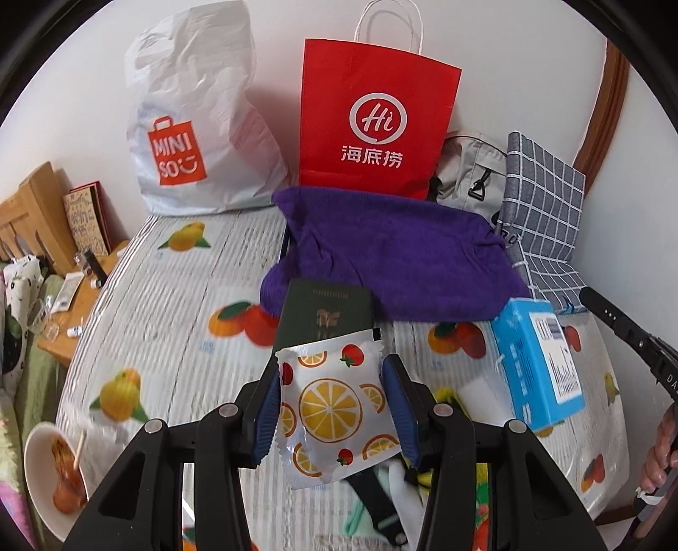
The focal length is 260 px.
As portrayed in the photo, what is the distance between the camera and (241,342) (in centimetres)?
25.4

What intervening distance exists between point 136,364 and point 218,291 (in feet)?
0.434

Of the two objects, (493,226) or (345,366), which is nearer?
(345,366)

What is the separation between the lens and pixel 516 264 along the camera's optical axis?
1.111 feet

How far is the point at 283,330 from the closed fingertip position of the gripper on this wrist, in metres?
0.082

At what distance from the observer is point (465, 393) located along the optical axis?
203mm

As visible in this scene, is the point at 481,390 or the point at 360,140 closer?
the point at 481,390

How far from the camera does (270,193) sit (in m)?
0.377

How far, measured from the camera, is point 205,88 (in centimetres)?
20.1

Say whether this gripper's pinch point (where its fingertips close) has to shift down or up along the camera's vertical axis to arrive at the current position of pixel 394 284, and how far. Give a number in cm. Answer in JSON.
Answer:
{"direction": "up", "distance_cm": 4.7}

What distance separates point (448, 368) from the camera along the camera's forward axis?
26.1 cm

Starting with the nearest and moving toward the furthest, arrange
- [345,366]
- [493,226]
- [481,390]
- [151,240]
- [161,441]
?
[161,441] → [345,366] → [481,390] → [151,240] → [493,226]

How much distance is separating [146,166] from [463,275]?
49.8 cm

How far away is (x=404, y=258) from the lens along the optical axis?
1.155 feet

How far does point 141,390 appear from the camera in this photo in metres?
0.201

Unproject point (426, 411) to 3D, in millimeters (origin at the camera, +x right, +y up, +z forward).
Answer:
(29, -37, 72)

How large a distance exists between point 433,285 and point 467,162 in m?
0.249

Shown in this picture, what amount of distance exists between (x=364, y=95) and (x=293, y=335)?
0.329 m

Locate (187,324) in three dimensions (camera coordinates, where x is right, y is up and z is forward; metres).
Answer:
(-0.165, -0.033, 0.257)

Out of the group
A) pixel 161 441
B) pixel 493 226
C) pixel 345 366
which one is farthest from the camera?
pixel 493 226

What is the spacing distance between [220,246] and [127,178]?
0.427 m

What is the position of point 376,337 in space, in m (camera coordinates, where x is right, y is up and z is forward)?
(0.020, -0.021, 0.123)

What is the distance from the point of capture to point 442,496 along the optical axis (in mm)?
41

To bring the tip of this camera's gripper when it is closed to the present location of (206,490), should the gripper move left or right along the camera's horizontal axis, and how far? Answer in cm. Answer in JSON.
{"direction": "left", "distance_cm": 2.9}

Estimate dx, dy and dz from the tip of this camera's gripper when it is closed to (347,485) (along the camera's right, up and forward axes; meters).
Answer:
(0.011, -0.129, 0.049)

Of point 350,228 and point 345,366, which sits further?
point 350,228

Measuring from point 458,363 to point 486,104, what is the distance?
1.666ft
